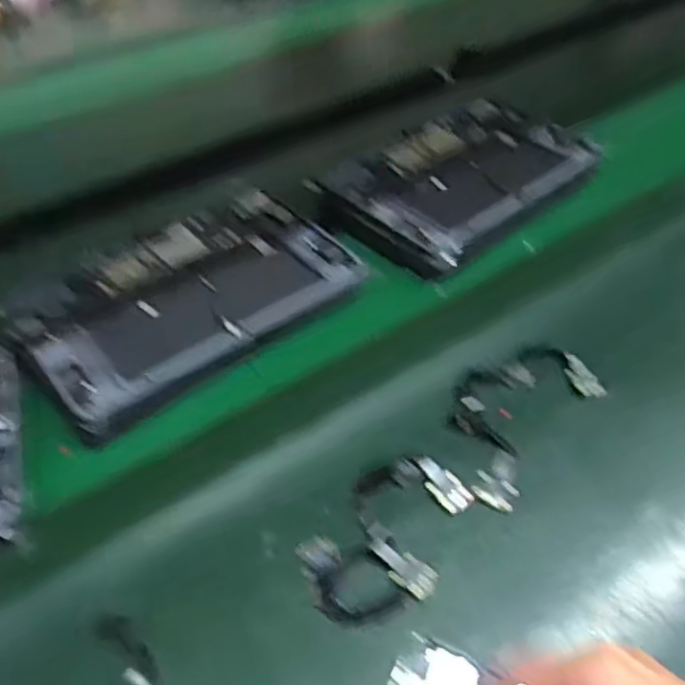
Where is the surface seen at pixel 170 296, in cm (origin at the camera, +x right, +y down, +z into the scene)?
(-13.8, -3.6, 54.6)

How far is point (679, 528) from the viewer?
1.399 feet

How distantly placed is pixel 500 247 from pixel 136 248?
31.2 centimetres

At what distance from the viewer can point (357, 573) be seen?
1.335 feet

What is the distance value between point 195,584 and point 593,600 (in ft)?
0.763

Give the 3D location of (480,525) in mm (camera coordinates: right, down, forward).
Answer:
(87, 116, 432)

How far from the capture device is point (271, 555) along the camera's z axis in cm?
41.0

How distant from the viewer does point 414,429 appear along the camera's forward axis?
482mm

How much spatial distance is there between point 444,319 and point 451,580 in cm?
21.1

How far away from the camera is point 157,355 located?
0.502 meters

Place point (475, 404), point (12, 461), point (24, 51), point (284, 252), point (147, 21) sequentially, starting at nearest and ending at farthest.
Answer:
point (12, 461)
point (475, 404)
point (284, 252)
point (24, 51)
point (147, 21)

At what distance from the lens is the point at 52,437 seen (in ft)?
1.536

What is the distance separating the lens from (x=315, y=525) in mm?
426

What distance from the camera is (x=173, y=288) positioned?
1.812 ft

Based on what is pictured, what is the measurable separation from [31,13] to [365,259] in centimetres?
77.4

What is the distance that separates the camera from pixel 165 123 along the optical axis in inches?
34.51

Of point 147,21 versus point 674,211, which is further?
point 147,21

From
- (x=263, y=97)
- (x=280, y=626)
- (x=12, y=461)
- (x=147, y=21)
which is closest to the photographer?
(x=280, y=626)

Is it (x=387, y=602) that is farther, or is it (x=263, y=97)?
(x=263, y=97)

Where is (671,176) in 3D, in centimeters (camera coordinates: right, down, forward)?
(36.2, -18.3, 75.3)

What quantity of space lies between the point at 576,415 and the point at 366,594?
196 mm

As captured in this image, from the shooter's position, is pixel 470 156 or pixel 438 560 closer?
pixel 438 560

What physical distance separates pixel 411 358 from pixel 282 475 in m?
0.138
